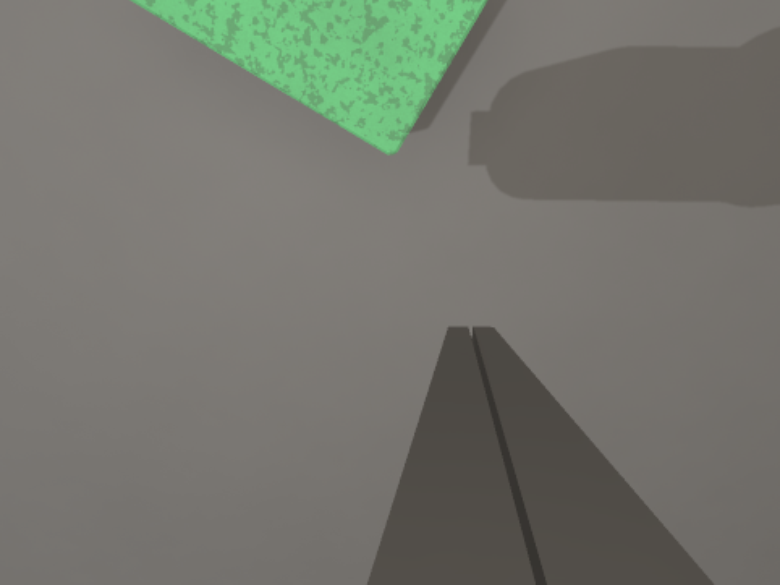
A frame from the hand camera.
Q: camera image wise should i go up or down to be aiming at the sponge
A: Up.
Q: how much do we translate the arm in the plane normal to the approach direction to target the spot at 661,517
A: 5 inches to the right and 8 inches down.
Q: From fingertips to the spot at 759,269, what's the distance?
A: Approx. 7 inches.
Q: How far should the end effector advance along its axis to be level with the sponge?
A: Approx. 3 inches.
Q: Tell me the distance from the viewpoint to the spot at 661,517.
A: Approx. 12 inches.
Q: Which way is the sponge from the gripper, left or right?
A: Left.
